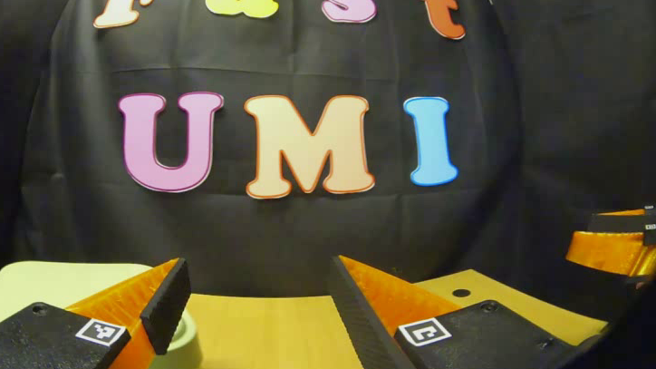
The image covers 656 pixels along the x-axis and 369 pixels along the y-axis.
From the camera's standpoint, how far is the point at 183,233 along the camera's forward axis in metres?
0.684

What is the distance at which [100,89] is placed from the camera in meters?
0.574

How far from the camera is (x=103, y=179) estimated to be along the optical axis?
0.614 metres

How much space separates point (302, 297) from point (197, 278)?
295 millimetres

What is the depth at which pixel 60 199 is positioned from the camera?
0.586 metres

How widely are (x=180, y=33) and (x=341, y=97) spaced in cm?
50.8

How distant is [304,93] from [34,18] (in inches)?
34.67

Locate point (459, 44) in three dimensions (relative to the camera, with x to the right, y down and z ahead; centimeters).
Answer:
(46.8, -48.0, 77.6)

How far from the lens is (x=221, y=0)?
0.645 metres

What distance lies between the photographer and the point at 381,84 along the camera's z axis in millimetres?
753

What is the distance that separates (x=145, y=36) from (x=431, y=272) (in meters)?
1.140

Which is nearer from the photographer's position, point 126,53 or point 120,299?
point 120,299

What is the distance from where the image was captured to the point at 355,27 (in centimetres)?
73.7

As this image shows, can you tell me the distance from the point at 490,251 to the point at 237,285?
748 mm

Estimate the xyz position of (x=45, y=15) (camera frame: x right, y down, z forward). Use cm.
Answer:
(-83.5, -54.2, 38.7)

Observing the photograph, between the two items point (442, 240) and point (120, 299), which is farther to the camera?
point (442, 240)

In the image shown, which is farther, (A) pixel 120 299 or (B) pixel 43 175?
(B) pixel 43 175

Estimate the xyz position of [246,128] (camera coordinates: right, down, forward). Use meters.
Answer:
(-0.202, -0.158, 0.682)

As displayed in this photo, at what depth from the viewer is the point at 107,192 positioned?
62.1cm

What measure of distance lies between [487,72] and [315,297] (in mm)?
909

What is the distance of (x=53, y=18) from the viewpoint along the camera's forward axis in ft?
1.414
